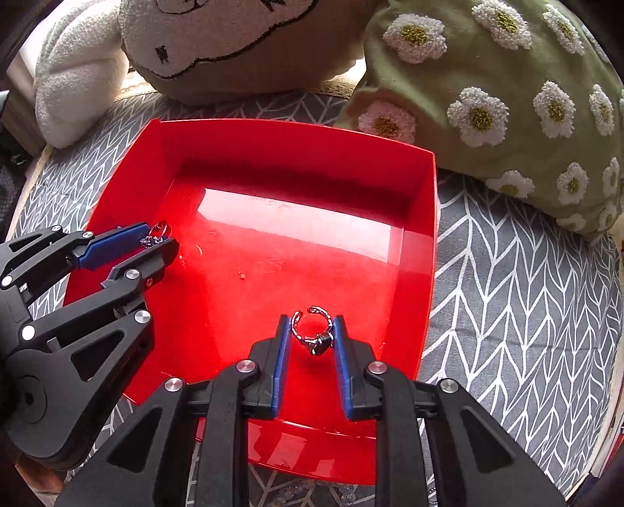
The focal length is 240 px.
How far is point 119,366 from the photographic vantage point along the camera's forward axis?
0.189ft

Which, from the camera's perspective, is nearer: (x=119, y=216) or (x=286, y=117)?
(x=119, y=216)

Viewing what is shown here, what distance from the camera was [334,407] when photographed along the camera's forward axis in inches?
5.00

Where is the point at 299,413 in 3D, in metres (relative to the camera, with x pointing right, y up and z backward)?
(-0.007, -0.095, -0.126)

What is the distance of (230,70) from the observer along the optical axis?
0.542 feet

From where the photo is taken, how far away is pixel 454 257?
151 mm

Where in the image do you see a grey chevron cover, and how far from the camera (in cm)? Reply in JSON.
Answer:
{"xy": [507, 273], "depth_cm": 14.6}

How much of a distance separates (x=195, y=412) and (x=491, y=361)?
18.7 cm

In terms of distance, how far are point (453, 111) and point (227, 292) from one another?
198 millimetres

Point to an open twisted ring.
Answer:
[312,332]

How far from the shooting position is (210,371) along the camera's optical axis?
0.443ft

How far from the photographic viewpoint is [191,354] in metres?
0.138

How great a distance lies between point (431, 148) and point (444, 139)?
0.043ft

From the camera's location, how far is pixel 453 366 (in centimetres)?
13.1

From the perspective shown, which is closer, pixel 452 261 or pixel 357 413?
pixel 357 413

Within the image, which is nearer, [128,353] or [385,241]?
[128,353]

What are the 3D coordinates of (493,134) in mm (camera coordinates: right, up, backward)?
(130, 89, -116)

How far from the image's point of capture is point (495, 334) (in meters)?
0.136

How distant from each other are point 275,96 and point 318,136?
0.444ft
